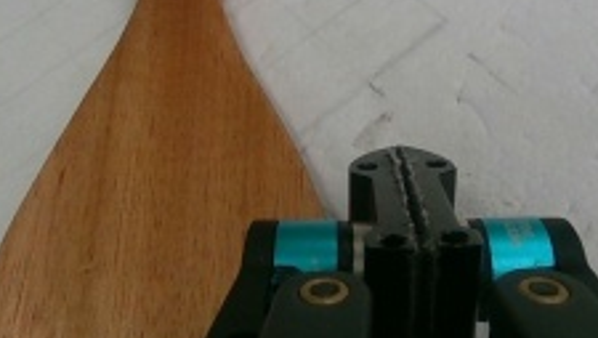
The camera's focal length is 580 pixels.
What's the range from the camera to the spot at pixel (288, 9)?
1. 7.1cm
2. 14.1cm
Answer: 2. 14.1cm
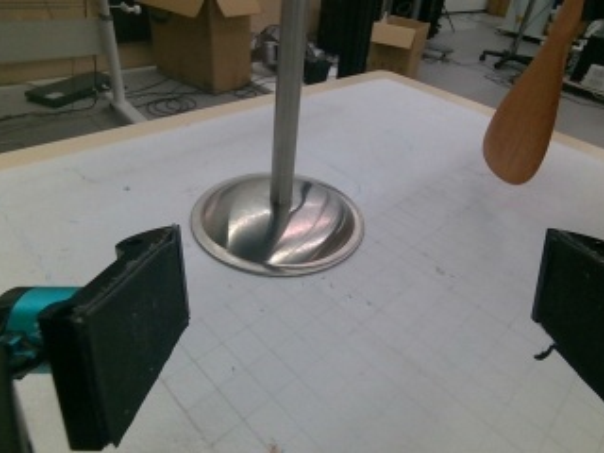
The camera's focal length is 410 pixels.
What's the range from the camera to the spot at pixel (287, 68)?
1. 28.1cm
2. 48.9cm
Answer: 1. 28.1cm
